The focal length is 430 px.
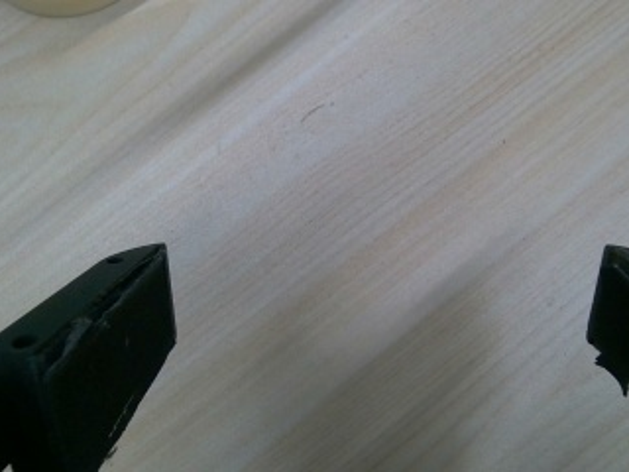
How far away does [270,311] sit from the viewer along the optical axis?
129mm

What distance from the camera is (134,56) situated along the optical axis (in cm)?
14.8

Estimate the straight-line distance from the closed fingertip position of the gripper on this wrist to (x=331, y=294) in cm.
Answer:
2.4

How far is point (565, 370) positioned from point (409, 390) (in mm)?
46

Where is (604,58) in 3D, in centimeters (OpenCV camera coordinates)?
(9.7, -6.0, 13.6)

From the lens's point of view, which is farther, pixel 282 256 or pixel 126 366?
pixel 282 256

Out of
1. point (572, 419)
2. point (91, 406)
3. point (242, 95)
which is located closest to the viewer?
point (91, 406)

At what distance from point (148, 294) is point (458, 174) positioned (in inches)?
3.81

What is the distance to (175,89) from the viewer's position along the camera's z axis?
0.474 feet

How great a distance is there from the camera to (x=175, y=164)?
0.14 meters

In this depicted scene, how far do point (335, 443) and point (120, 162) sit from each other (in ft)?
0.36

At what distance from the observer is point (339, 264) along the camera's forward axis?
130 mm

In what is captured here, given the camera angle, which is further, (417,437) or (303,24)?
(303,24)

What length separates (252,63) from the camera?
5.68 inches

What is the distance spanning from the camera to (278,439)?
0.402 ft

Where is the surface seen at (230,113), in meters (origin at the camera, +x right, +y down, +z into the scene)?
(-0.027, -0.040, 0.142)

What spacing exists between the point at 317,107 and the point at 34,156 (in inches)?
3.70

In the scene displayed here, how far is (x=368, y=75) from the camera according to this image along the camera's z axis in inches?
5.53

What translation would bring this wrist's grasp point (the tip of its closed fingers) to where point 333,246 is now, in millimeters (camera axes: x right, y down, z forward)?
(-12, -3, 20)

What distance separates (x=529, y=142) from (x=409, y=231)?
49mm

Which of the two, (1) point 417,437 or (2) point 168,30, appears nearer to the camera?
(1) point 417,437

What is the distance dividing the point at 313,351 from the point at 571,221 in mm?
89

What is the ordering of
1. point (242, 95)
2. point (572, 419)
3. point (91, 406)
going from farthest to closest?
point (242, 95), point (572, 419), point (91, 406)

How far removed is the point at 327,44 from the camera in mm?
144

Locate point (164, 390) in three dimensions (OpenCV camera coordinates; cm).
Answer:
(-4.4, 4.5, 12.8)

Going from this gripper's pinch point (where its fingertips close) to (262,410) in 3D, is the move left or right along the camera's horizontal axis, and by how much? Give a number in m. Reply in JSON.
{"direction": "left", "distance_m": 0.032}

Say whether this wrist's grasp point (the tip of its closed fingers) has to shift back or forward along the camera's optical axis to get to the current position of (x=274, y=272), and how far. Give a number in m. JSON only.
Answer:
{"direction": "forward", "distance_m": 0.020}
